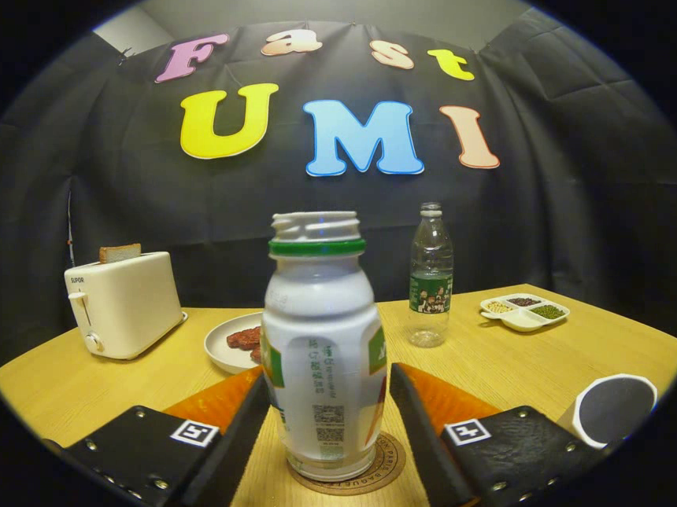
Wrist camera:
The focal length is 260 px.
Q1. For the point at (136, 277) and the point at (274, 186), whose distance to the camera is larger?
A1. The point at (274, 186).

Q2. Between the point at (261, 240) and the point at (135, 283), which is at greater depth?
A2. The point at (261, 240).

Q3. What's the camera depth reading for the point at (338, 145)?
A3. 59.4 cm.

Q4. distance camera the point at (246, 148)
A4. 56.0 cm.

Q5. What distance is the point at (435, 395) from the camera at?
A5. 8.8 cm.

